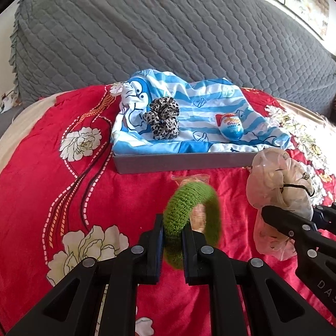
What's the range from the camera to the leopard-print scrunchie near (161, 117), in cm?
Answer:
30.5 centimeters
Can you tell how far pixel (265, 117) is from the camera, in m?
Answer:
0.387 meters
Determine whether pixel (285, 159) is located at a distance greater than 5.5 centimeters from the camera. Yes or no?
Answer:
yes
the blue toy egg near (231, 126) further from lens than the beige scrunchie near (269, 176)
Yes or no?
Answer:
yes
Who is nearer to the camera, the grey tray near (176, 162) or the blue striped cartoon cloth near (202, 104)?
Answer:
the grey tray
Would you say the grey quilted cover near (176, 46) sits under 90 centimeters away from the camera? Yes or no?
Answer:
yes
